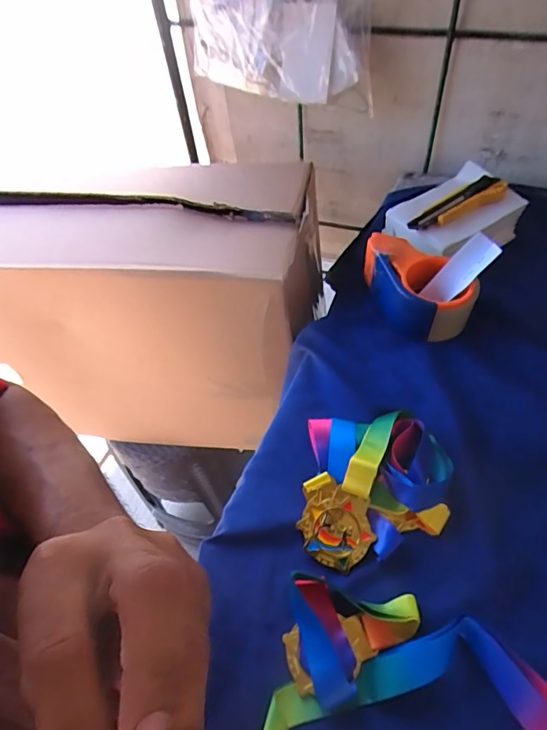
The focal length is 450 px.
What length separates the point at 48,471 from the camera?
0.303m

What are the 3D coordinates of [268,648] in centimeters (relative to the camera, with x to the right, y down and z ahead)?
(-0.4, 22.5, 34.9)

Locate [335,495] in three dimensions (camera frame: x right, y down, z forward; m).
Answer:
(0.057, 0.119, 0.405)

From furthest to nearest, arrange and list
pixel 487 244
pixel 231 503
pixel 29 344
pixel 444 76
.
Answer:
pixel 29 344
pixel 444 76
pixel 487 244
pixel 231 503

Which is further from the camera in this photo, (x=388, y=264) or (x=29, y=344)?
(x=29, y=344)

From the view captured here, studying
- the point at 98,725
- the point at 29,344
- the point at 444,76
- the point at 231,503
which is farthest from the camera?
the point at 29,344

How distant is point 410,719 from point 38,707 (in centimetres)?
28.8

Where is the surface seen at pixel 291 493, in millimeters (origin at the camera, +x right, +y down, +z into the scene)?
(17, 122, 421)

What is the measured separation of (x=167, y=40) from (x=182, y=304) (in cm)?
45.5

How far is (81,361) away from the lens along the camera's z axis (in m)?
0.724

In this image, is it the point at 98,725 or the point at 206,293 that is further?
the point at 206,293

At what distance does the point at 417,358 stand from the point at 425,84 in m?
0.414

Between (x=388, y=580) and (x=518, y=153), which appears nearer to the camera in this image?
(x=388, y=580)

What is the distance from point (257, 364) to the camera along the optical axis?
0.658 metres

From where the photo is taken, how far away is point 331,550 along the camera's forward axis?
1.252 feet

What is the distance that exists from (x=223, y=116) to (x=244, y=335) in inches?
17.67

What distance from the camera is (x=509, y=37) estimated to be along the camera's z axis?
1.893ft

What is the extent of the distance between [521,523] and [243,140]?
2.519ft

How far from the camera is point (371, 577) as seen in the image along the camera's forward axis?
368 mm

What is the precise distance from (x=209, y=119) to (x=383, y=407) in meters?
0.647

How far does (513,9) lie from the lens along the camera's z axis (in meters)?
0.562

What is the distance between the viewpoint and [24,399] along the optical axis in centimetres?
36.7

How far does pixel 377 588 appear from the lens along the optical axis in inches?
14.27
